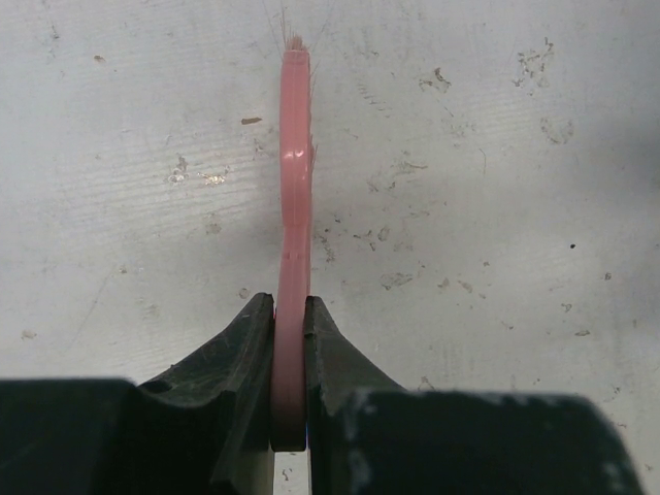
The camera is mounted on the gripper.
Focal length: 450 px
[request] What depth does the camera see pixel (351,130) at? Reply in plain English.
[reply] Along the camera's viewing axis, pixel (351,130) is 29.1cm out.
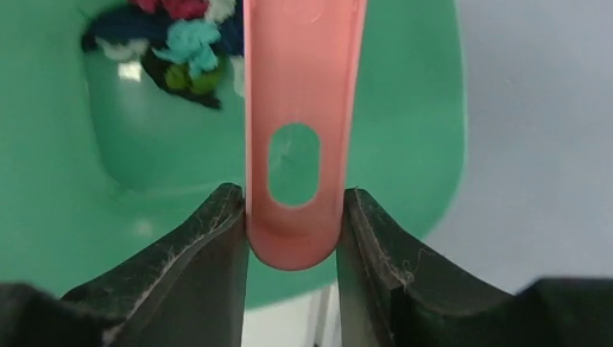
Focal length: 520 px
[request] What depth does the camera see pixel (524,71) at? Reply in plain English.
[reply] Along the camera's viewing axis, pixel (524,71) is 36.3cm out.
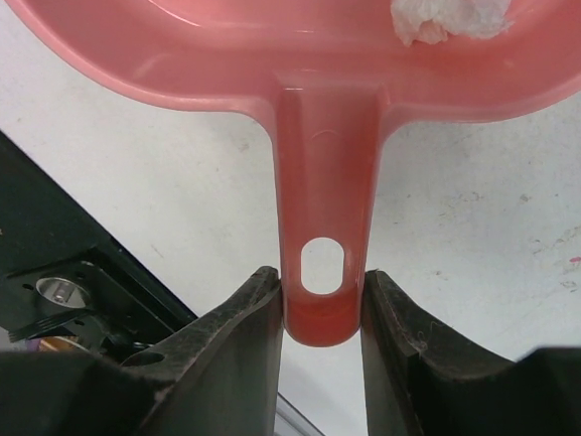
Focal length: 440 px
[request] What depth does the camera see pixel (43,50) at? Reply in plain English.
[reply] Along the camera's viewing axis, pixel (43,50) is 16.2cm out.
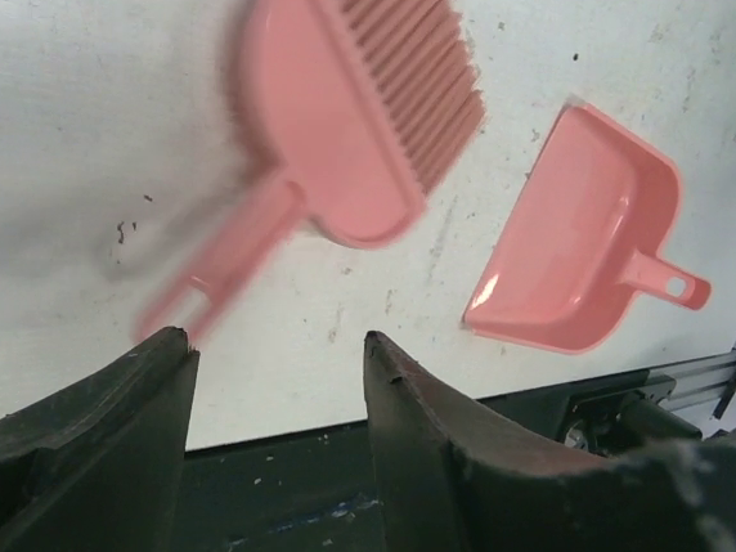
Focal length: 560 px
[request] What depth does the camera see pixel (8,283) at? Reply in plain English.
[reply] Along the camera's viewing axis, pixel (8,283) is 17.8cm out.
